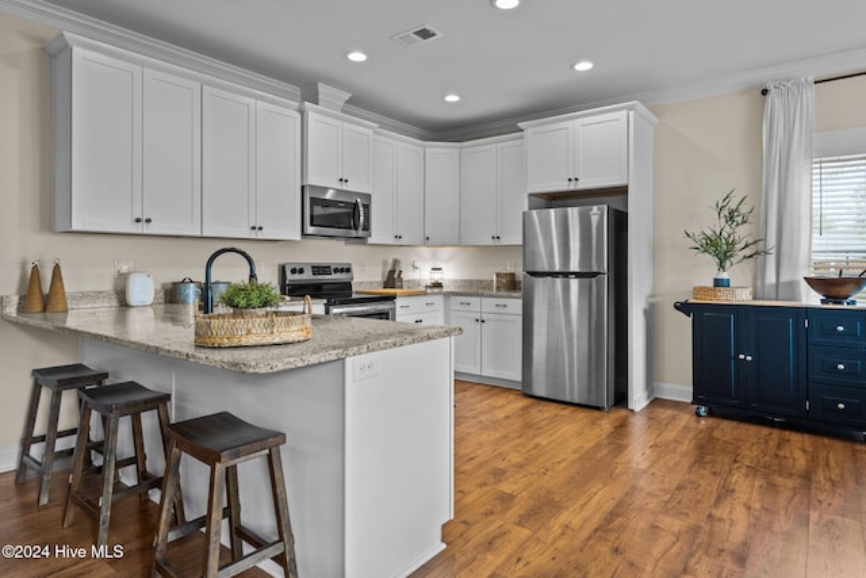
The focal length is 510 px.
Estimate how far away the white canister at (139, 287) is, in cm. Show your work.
Edge pixels: (139, 271), (139, 306)
Physical size ≈ 22.1 cm
Apparent size = 306 - 271 = 35 px
Depth = focal length * physical size / apparent size = 510 * 22.1 / 35 = 322.0 cm
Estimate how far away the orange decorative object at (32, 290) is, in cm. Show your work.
Edge pixels: (33, 261), (33, 313)
Physical size ≈ 29.2 cm
Apparent size = 313 - 261 = 52 px
Depth = focal length * physical size / apparent size = 510 * 29.2 / 52 = 286.4 cm
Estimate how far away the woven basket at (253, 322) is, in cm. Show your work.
Edge pixels: (194, 335), (312, 318)
Physical size ≈ 39.1 cm
Apparent size = sqrt((312 - 194)^2 + (335 - 318)^2) = 119 px
Depth = focal length * physical size / apparent size = 510 * 39.1 / 119 = 167.6 cm
